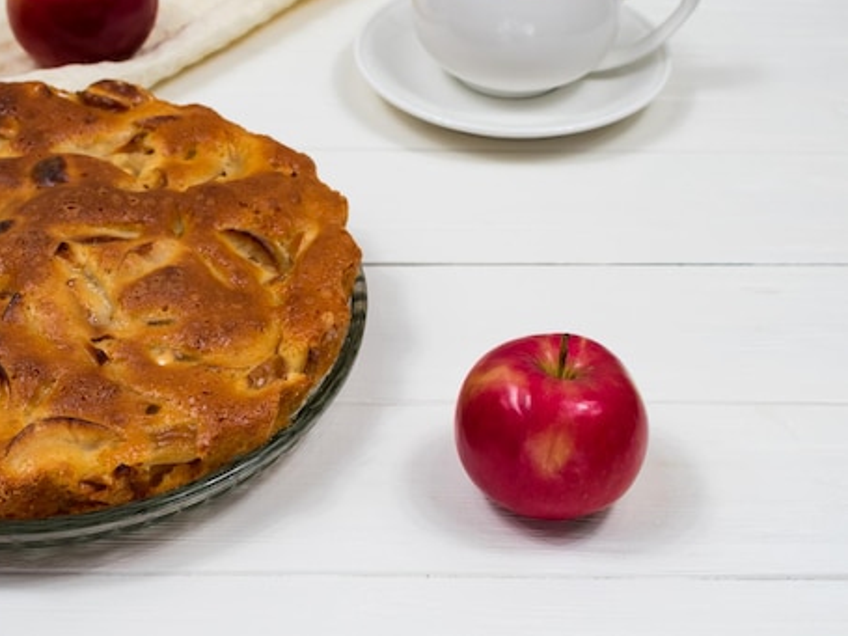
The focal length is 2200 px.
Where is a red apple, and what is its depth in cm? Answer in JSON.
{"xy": [550, 426], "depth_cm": 82.2}
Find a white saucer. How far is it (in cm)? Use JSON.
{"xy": [489, 112], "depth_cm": 107.8}
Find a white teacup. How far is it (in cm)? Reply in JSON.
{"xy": [532, 0], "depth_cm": 103.3}
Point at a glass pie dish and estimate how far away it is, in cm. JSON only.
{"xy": [56, 525], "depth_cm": 80.9}
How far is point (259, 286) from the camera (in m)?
0.894
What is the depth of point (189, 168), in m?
0.962
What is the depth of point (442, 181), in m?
1.048
